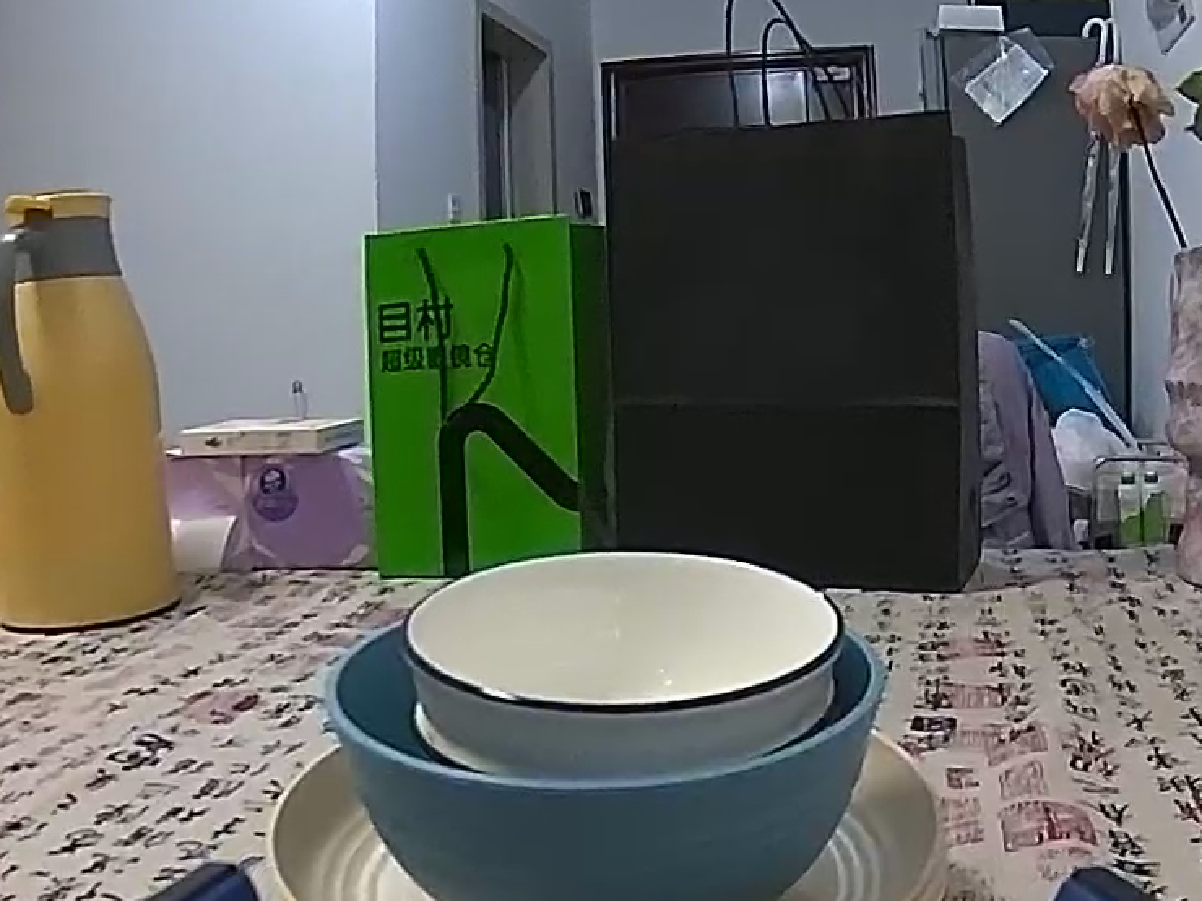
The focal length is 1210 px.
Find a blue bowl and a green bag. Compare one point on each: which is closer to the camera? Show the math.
Blue bowl: pixel (614, 867), depth: about 27.7 cm
Green bag: pixel (488, 325), depth: about 93.1 cm
Comparison: 27.7 < 93.1
Answer: blue bowl
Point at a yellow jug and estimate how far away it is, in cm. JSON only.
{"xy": [64, 377], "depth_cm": 78.6}
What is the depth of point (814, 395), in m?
0.87
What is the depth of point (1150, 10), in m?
2.37
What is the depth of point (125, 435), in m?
0.83
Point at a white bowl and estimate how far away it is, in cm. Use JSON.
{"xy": [614, 663], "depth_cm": 37.0}
